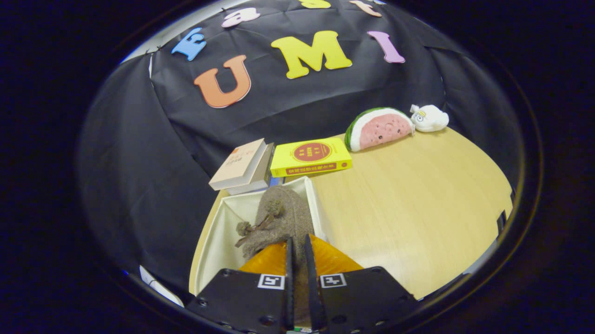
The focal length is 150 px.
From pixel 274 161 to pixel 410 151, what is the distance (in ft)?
1.69

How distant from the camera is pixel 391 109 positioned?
0.47m

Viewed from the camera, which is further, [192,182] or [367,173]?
[192,182]

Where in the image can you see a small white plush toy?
[430,118]

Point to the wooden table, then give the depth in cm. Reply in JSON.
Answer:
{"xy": [418, 209], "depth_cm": 26.7}

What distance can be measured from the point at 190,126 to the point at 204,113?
153 millimetres

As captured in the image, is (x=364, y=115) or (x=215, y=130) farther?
(x=215, y=130)

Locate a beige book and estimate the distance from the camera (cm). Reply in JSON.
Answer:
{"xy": [240, 164], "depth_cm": 52.7}

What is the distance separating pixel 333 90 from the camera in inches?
26.01

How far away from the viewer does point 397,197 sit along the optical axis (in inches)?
12.81

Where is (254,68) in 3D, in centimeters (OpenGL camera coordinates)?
(-24.0, 58.8, -56.4)

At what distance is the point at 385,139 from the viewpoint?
0.50 meters

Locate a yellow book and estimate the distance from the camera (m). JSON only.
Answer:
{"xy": [311, 156], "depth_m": 0.507}

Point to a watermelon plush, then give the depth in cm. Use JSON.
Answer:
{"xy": [379, 128], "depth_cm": 47.8}

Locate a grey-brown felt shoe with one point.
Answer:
[278, 221]

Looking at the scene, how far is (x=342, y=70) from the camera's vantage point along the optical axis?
0.59 m

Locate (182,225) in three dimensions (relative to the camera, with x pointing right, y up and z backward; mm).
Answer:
(-733, -397, -630)

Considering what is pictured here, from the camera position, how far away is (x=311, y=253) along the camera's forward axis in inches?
3.91

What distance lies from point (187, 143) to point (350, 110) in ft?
3.34

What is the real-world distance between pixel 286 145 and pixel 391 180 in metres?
0.41

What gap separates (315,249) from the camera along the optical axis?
0.11 m

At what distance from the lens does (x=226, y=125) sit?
0.74 m

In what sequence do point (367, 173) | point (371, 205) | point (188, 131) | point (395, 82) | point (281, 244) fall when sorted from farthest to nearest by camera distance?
point (188, 131) → point (395, 82) → point (367, 173) → point (371, 205) → point (281, 244)
